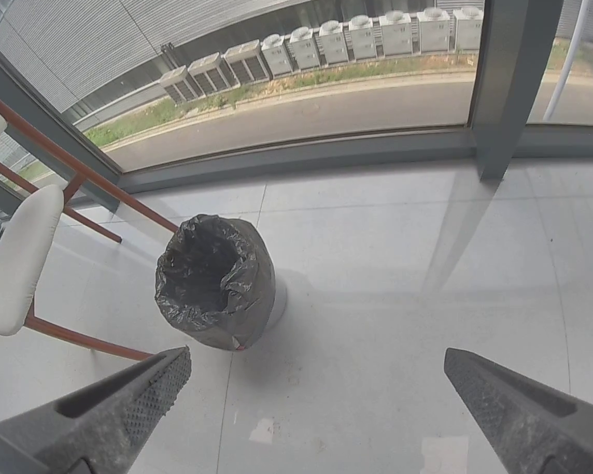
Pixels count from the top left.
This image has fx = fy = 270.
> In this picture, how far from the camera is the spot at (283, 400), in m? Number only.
0.548
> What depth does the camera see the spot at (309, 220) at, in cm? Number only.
72.2
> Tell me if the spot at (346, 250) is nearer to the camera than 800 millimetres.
yes
